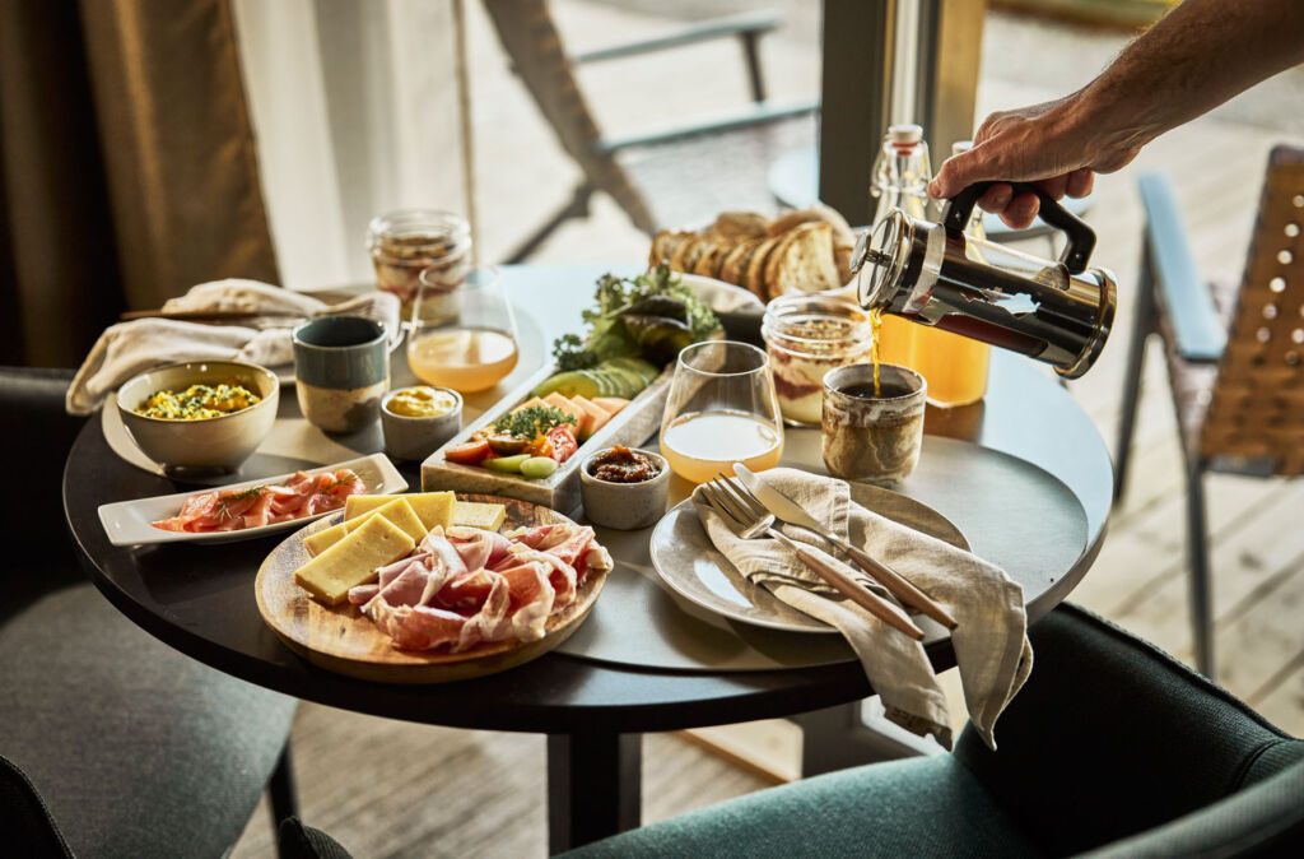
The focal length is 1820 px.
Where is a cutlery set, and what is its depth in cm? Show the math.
Pixel: (776, 511)
Endpoints: (708, 482), (954, 628)
Size in the image = sqrt((954 - 708)^2 + (628 - 482)^2) = 286 px
Actual size: about 21.2 cm
Distance from the camera = focal length * actual size / size in the image = 1820 * 21.2 / 286 = 134.9 cm
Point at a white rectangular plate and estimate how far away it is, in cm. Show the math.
Pixel: (167, 505)
Endpoints: (107, 532), (401, 477)
Size in the image = sqrt((401 - 107)^2 + (532 - 477)^2) = 299 px
Actual size: about 23.2 cm
Distance from the camera = focal length * actual size / size in the image = 1820 * 23.2 / 299 = 141.2 cm
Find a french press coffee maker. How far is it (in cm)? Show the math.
Pixel: (990, 283)
Endpoints: (857, 247), (1112, 315)
Size in the image = sqrt((1112 - 857)^2 + (315 - 247)^2) = 264 px
Actual size: about 20.9 cm
Distance from the camera = focal length * actual size / size in the image = 1820 * 20.9 / 264 = 144.1 cm
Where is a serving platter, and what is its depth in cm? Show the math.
Pixel: (372, 645)
Endpoints: (265, 620), (588, 611)
Size in the image = sqrt((588 - 265)^2 + (620 - 611)^2) = 323 px
Actual size: about 22.1 cm
Distance from the camera = focal length * actual size / size in the image = 1820 * 22.1 / 323 = 124.5 cm
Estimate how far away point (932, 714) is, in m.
1.207
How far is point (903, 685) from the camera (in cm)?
121.9
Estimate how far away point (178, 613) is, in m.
1.302
